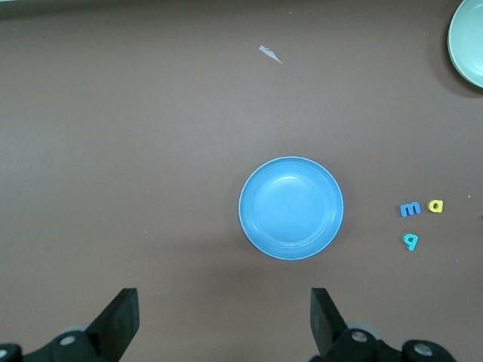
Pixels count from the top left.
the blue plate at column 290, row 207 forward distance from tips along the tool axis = 405 mm
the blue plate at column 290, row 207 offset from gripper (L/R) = right 101 mm
